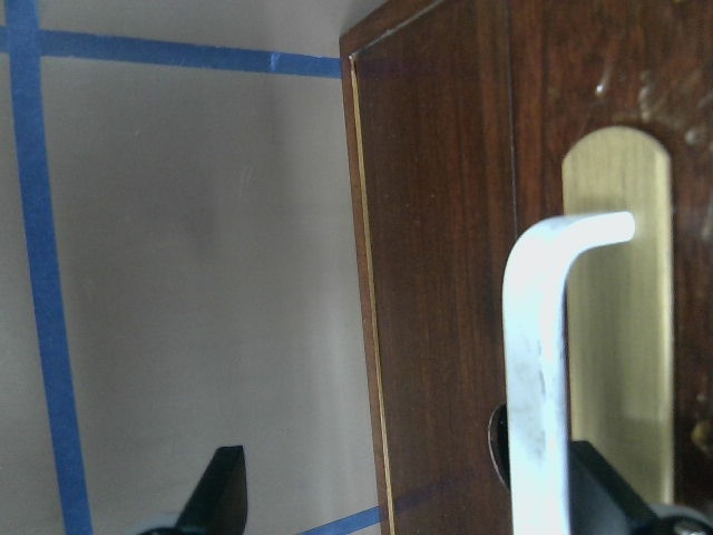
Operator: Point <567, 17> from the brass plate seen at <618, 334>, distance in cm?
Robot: 8.8
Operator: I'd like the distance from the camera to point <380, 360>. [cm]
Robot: 26.7
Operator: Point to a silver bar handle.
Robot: <535, 368>
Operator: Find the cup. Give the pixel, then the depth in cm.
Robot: cup not found
